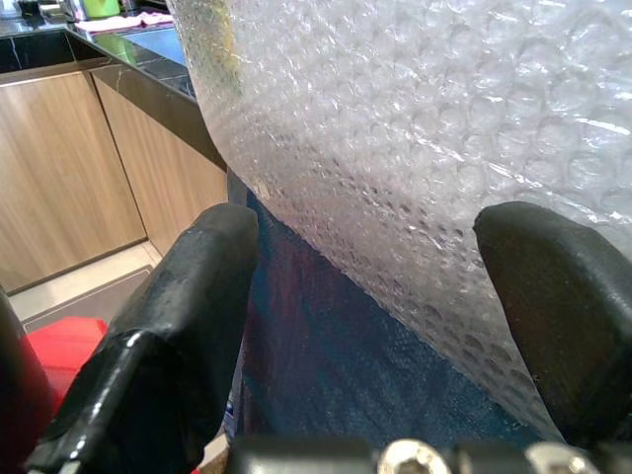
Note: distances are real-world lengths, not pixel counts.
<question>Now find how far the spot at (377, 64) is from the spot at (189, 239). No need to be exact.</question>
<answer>0.08 meters.</answer>
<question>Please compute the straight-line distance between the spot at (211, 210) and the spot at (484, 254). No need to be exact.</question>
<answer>0.06 meters.</answer>
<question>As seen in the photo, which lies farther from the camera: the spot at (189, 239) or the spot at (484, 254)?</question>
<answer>The spot at (484, 254).</answer>
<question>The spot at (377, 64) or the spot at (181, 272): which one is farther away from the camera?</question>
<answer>The spot at (377, 64).</answer>
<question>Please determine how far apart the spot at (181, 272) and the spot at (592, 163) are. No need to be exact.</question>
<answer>0.08 meters.</answer>
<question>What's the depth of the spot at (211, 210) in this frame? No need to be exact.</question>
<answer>0.09 meters.</answer>
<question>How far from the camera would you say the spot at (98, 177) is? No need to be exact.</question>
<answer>1.03 meters.</answer>
